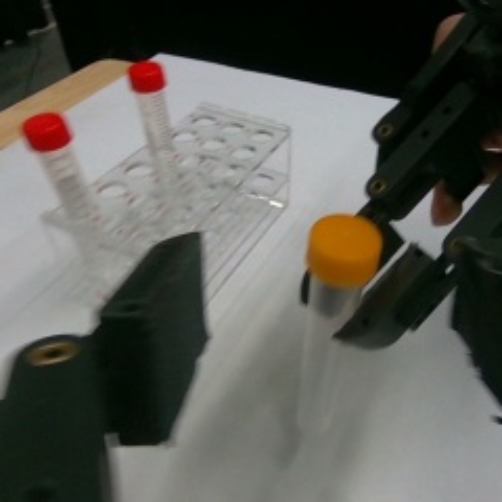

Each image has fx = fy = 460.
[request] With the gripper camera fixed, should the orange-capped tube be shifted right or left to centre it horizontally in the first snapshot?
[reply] Left
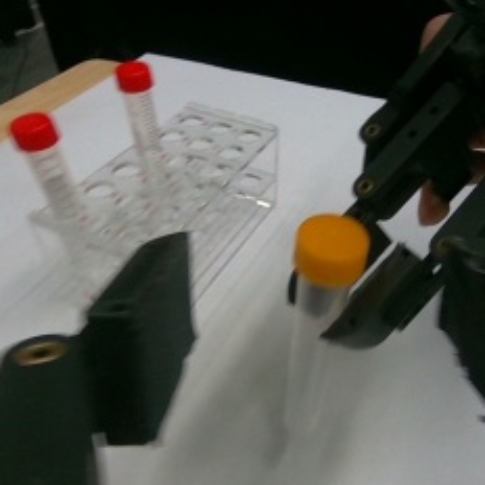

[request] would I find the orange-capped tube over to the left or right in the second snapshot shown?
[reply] Right
